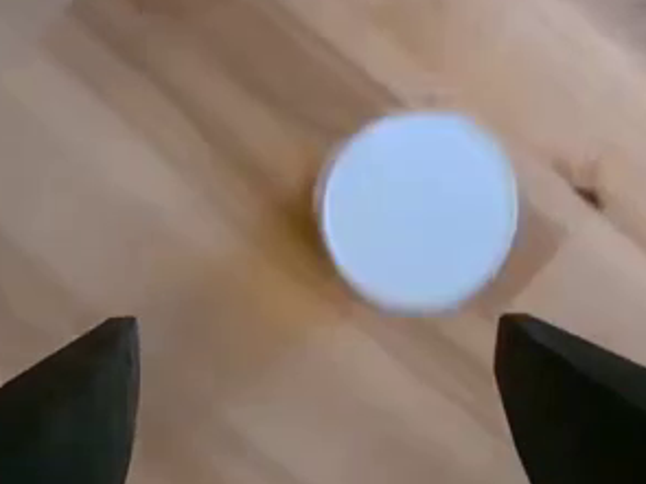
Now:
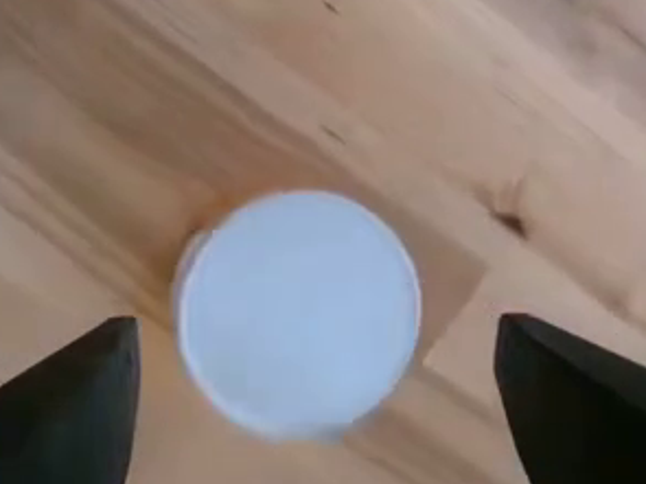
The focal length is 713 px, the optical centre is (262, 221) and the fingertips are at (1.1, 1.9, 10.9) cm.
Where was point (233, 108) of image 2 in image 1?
[352, 78]
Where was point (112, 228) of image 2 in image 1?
[244, 173]
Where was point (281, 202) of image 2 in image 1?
[399, 127]
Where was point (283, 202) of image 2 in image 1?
[402, 127]
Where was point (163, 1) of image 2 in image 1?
out of view
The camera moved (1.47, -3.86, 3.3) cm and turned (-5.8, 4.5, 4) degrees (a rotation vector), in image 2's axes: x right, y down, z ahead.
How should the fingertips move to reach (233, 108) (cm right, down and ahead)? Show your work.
Match in image 1: (352, 78)
Lens distortion: small
Without the rotation = (352, 78) rotated by (5.8, -4.5, -4) degrees = (284, -2)
Disparity in y = -2 - 108 = -110 px
Pixels from centre = -2 - 221 = -223 px
Depth = (focal length * move down - pixels from centre * move ahead) / disparity = (713 * (-3.86) - (-223) * 3.3) / (-110) = (-2752.18 - (-735.9)) / (-110) = -2016.28 / (-110) = 18.3 cm
Right of the camera = (x - centre x) * depth / focal length = (233 - 262) * 18.3 / 713 = -0.7 cm
Down from the camera = (y - centre y) * depth / focal length = (108 - 221) * 18.3 / 713 = -2.9 cm
Offset = (right, down, depth) - fingertips = (-0.7, -2.9, 18.3) - (1.1, 1.9, 10.9) = (-1.8, -4.8, 7.4) cm
Between the fingers? no
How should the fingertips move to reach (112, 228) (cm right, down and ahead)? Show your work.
Match in image 1: (244, 173)
Lens distortion: small
Without the rotation = (244, 173) rotated by (5.8, -4.5, -4) degrees = (181, 103)
Disparity in y = 103 - 228 = -125 px
Pixels from centre = 103 - 221 = -118 px
Depth = (focal length * move down - pixels from centre * move ahead) / disparity = (713 * (-3.86) - (-118) * 3.3) / (-125) = (-2752.18 - (-389.4)) / (-125) = -2362.78 / (-125) = 18.9 cm
Right of the camera = (x - centre x) * depth / focal length = (112 - 262) * 18.9 / 713 = -4.0 cm
Down from the camera = (y - centre y) * depth / focal length = (228 - 221) * 18.9 / 713 = 0.2 cm
Offset = (right, down, depth) - fingertips = (-4.0, 0.2, 18.9) - (1.1, 1.9, 10.9) = (-5.1, -1.7, 8.0) cm
Between the fingers? no
